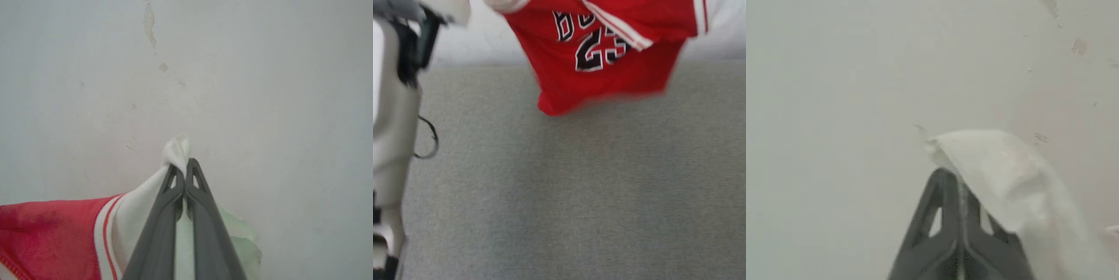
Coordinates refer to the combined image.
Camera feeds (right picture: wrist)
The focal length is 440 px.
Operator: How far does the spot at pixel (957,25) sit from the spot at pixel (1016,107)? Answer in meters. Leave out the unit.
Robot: 0.097
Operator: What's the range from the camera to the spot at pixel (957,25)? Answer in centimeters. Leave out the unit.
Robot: 39.3
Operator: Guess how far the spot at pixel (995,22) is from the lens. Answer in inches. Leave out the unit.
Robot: 15.5
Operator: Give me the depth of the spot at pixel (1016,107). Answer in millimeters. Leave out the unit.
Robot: 420
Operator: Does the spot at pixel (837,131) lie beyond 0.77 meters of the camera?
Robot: No
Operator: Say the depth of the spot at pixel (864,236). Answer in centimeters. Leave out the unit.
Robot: 41.6
